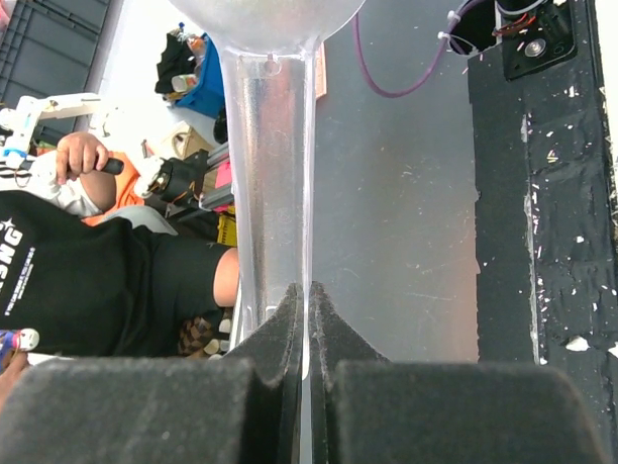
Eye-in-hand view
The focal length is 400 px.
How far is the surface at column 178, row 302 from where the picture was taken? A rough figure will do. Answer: Approximately 102 cm.
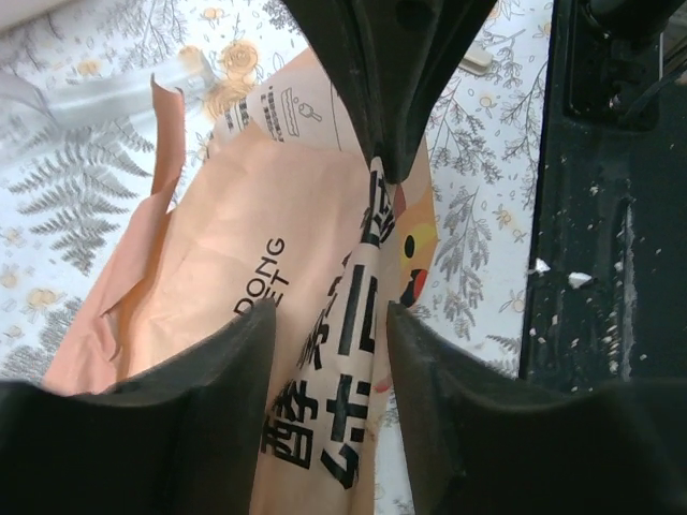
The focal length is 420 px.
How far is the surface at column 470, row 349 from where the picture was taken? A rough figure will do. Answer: Approximately 28 cm.
